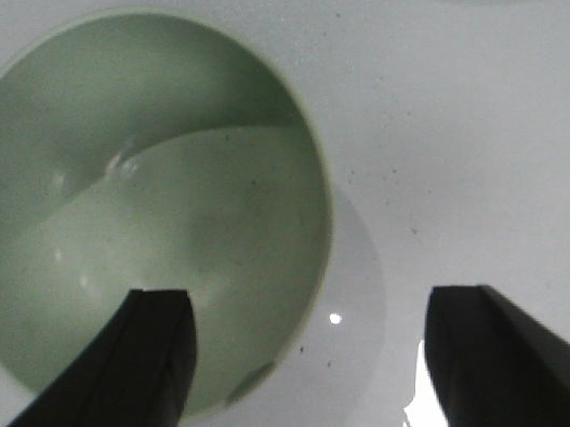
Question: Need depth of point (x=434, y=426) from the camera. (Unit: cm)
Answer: About 22.4 centimetres.

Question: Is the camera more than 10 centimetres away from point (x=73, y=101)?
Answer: Yes.

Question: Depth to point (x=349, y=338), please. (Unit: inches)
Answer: About 9.0 inches.

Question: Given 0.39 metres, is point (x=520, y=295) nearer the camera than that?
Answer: Yes.

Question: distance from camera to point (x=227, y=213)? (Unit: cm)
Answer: About 23.5 centimetres.

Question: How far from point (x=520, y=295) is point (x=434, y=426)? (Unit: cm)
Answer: About 6.4 centimetres.

